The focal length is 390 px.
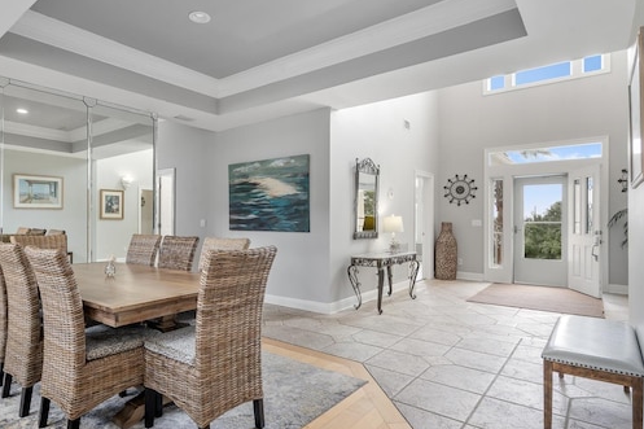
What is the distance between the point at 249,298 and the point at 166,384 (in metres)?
0.60

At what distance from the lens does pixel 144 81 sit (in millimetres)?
4140

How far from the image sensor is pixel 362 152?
5467 mm

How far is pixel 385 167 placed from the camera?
20.0 ft

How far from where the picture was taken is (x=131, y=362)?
1997 mm

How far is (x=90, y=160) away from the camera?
14.2ft

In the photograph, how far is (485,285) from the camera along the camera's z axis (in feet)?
23.7

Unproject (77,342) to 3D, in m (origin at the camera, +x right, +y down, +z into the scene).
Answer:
(-1.19, 0.62, 1.79)

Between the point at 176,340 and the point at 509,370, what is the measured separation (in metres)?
2.58

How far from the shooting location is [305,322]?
14.5 ft

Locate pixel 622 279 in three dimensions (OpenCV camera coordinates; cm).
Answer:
(470, 102, 655)

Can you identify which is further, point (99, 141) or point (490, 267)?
point (490, 267)

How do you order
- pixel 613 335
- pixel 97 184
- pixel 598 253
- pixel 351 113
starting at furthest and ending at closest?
1. pixel 598 253
2. pixel 351 113
3. pixel 97 184
4. pixel 613 335

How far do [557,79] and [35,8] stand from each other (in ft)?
25.0

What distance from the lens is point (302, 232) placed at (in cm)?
498

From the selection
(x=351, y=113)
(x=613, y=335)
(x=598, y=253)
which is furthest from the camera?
(x=598, y=253)

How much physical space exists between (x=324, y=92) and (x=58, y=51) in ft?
8.40

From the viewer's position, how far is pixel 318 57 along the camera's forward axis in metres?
4.06

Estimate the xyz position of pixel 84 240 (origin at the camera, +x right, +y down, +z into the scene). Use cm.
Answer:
(-273, 30, 427)

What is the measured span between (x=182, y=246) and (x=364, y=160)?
293 cm

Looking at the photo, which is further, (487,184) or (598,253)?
(487,184)

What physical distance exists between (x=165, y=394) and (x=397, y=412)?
4.55 ft

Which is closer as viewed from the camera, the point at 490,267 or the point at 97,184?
the point at 97,184
